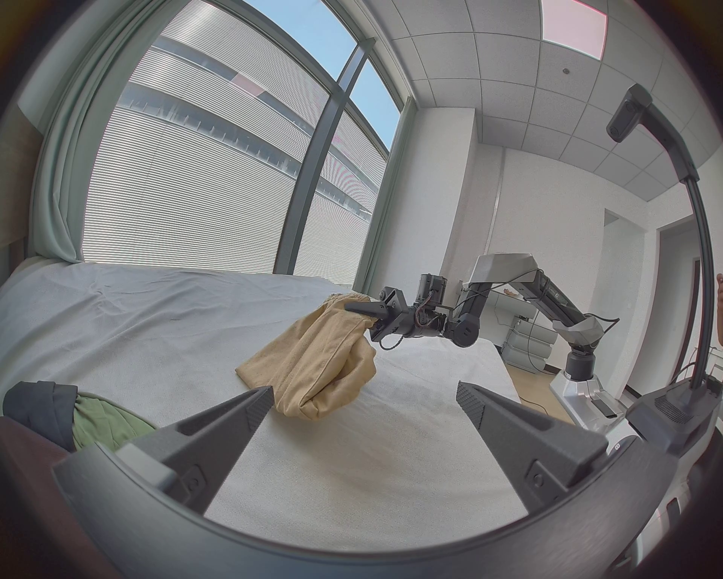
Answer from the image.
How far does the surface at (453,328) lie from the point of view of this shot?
0.37 m

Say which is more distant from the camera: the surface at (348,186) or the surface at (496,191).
the surface at (496,191)

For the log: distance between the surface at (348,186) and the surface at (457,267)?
1.79 m

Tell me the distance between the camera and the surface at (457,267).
2.54 m

